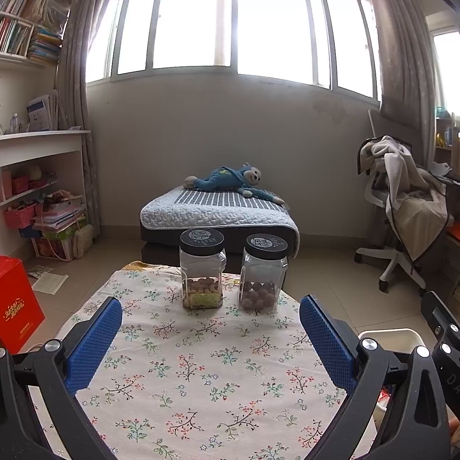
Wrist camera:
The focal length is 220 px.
Cutting away the image from the top down, is the blue plush monkey gone before the nut jar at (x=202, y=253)? Format: JSON
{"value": "yes"}
If the camera were focused on the nut jar, would switching to the blue plush monkey mean focusing farther away? Format: JSON
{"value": "yes"}
If a fog effect that thickens with distance were added to this image, which of the nut jar or the blue plush monkey would stay more clearly visible? Format: JSON
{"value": "the nut jar"}
